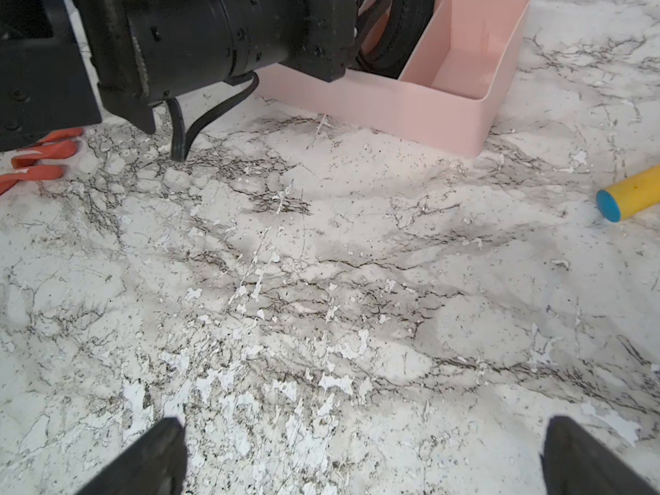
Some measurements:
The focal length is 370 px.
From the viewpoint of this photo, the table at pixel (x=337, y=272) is 32.0 cm away.
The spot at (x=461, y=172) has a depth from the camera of 32.1 cm.
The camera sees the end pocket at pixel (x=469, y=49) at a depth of 34.4 cm.
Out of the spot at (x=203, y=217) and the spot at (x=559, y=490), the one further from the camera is the spot at (x=203, y=217).
